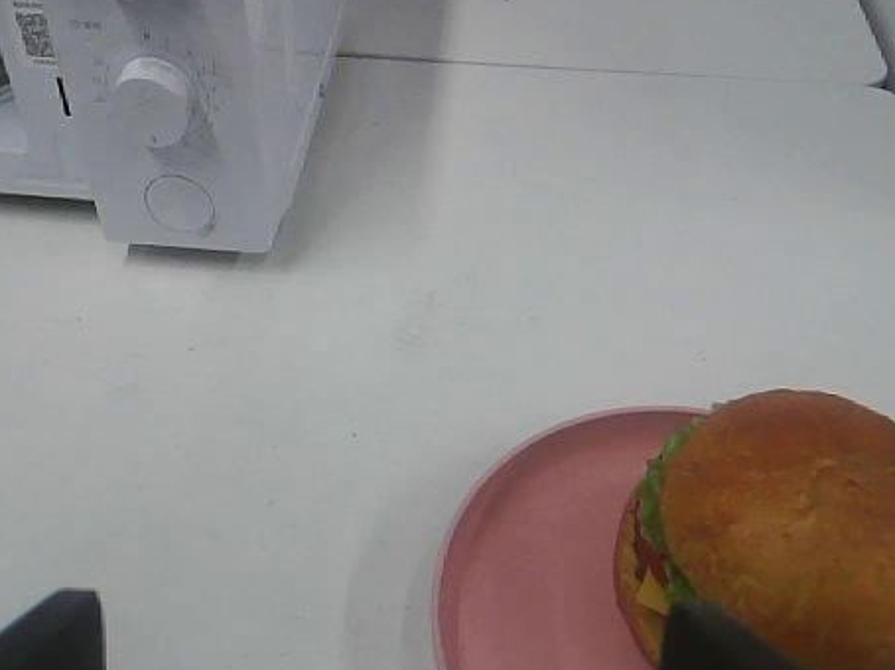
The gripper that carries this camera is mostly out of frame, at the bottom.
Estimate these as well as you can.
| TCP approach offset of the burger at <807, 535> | 15.8 centimeters. |
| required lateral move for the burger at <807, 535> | Right. |
